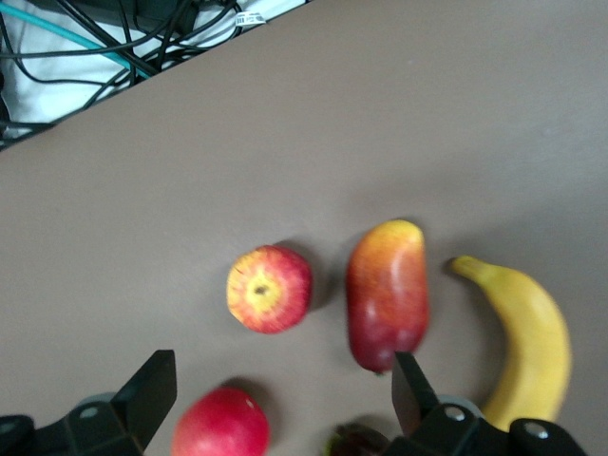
Would the fingertips overshoot the level of the banana were the gripper moved 7.2cm forward along its axis?
Answer:
no
Measured directly from the gripper's fingertips, is the apple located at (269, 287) more than 25cm away?
Answer:
no
Assuming the banana stays put, should the apple be carried down or up in the picture to reach it?
Answer:
down
